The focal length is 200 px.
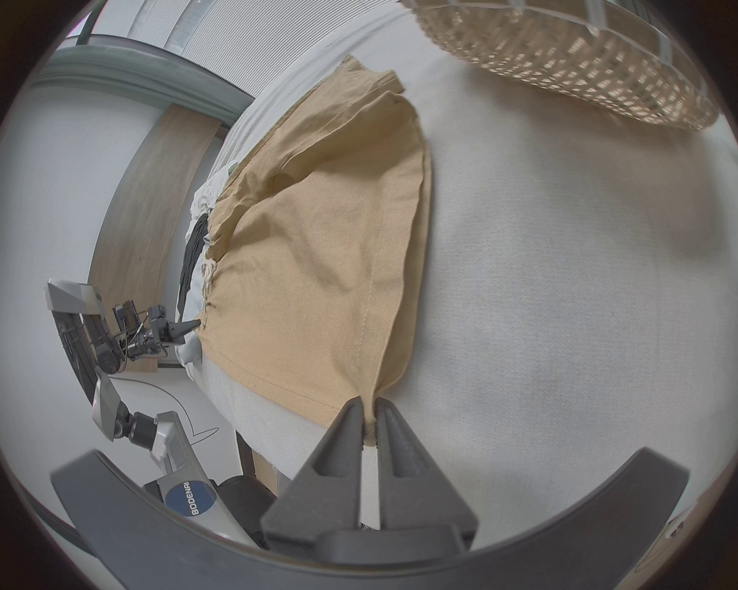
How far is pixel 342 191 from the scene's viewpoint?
151 mm

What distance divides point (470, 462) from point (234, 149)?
3.106 feet

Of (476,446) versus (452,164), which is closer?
(476,446)

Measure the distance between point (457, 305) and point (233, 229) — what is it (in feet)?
1.075

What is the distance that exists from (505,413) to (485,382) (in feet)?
0.066

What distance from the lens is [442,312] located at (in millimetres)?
108

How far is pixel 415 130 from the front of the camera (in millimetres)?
120

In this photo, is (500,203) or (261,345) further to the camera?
(261,345)

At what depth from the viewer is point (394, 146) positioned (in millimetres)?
130

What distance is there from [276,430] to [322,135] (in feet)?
1.033

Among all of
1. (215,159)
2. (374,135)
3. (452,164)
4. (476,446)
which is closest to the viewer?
(476,446)

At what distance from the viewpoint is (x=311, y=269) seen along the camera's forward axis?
164mm

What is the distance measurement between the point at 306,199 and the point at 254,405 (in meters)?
0.255

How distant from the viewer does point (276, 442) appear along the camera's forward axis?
0.187 metres

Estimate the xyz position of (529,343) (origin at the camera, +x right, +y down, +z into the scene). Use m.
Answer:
(0.080, 0.023, 0.079)

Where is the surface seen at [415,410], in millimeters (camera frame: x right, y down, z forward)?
(29, 69, 108)

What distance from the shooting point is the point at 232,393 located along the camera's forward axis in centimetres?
26.5

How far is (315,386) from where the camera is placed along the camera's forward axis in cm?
14.6

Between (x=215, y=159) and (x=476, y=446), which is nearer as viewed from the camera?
(x=476, y=446)

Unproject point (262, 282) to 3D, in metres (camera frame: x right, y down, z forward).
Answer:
(-0.122, -0.017, 0.214)

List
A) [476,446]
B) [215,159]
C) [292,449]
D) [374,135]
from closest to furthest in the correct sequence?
[476,446] < [374,135] < [292,449] < [215,159]

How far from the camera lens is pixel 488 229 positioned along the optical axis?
9.6cm

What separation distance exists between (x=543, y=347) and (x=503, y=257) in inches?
1.96
